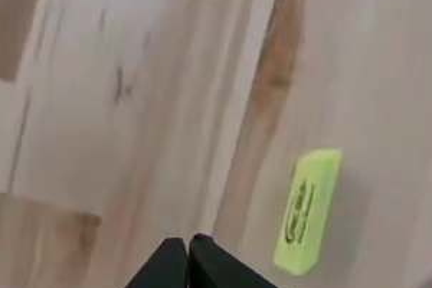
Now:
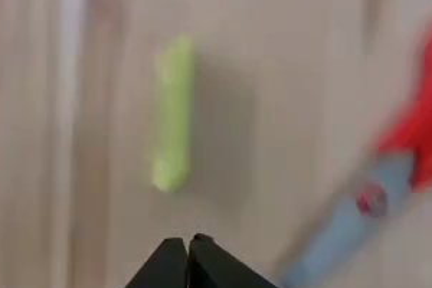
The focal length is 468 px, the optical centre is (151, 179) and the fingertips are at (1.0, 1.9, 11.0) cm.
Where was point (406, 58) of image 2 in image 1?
out of view
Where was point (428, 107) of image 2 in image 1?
out of view
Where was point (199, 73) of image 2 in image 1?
[339, 170]
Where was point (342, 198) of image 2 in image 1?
out of view
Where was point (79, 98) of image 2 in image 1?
[229, 176]
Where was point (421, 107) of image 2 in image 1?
out of view
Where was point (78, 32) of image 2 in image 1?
[239, 122]
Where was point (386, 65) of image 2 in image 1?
out of view
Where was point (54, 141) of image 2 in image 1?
[201, 211]
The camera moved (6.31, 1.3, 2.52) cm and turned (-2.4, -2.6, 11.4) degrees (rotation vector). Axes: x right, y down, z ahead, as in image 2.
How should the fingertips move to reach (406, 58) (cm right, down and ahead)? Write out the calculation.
Same point in image 1: out of view, so can't triangulate
Depth by eye ≈ 17.7 cm
Right of the camera ≈ 9.8 cm
Down from the camera ≈ -4.6 cm
Offset = (right, down, depth) − fingertips = (9.8, -4.6, 17.7) − (1.0, 1.9, 11.0) = (8.8, -6.5, 6.7) cm
Would closing now pinch that exact spot? no
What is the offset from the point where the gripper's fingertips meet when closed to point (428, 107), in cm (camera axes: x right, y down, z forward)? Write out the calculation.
Same point in image 1: out of view, so can't triangulate
Depth by eye ≈ 16.9 cm
Right of the camera = (x − centre x) × depth / focal length = (428 − 151) × 16.9 / 468 = 10.0 cm
Down from the camera = (y − centre y) × depth / focal length = (107 − 179) × 16.9 / 468 = -2.6 cm
Offset = (right, down, depth) − fingertips = (10.0, -2.6, 16.9) − (1.0, 1.9, 11.0) = (9.0, -4.5, 5.9) cm
Would closing now pinch that exact spot? no
